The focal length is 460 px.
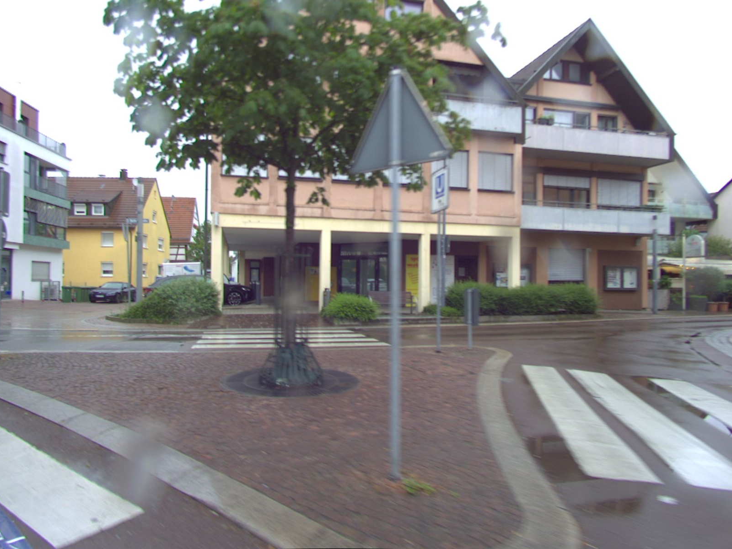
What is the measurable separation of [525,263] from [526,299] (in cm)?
485

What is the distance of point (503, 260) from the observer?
2197cm

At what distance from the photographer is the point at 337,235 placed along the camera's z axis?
63.1ft

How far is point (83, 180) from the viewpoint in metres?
45.0

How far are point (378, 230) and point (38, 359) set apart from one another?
1222 centimetres

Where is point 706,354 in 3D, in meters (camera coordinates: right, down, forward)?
(7.06, 1.62, 9.92)

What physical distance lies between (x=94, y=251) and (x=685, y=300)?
4539 centimetres

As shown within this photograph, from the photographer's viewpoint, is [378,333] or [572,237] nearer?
[378,333]

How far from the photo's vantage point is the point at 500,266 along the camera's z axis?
22.0 metres

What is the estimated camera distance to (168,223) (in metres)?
58.0

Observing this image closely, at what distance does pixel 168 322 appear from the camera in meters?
13.6

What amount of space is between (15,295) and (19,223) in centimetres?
441

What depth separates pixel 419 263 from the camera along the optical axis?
59.6 feet

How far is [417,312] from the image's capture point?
1808 centimetres

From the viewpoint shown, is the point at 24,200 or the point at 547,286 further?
the point at 24,200

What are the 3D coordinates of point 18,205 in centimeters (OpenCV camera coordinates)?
(-2164, -420, 2725)

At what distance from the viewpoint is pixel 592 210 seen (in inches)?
851

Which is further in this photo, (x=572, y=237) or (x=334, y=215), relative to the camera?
(x=572, y=237)

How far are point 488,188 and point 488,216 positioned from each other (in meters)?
1.14

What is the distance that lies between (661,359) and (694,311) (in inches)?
799

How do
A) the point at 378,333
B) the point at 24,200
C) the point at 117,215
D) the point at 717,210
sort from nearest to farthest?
the point at 378,333 < the point at 24,200 < the point at 717,210 < the point at 117,215

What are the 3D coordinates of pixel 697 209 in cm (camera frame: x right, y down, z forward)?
(2529, -483, 3640)

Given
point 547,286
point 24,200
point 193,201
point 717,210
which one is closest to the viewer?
point 547,286
